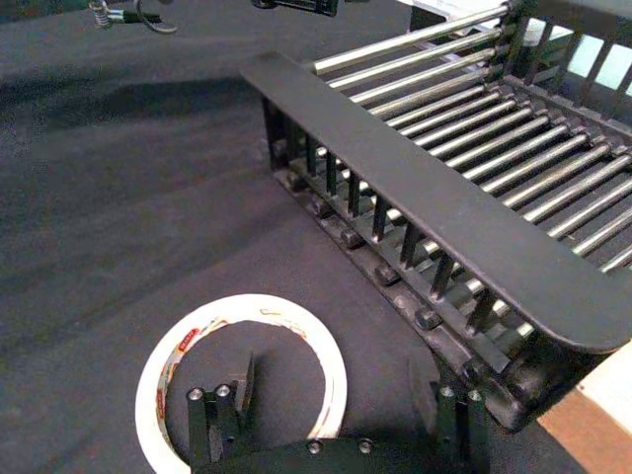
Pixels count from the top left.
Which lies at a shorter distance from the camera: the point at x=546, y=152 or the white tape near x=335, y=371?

I'd say the white tape near x=335, y=371.

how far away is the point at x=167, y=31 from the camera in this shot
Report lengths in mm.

Roughly 277mm.

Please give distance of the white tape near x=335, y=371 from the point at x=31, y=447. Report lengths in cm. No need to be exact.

I get 13cm.

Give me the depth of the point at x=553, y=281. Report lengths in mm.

Looks like 108mm.

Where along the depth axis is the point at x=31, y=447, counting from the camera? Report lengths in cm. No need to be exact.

Somewhere near 17cm.

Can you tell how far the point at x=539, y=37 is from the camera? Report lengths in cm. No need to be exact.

Depth: 33cm.

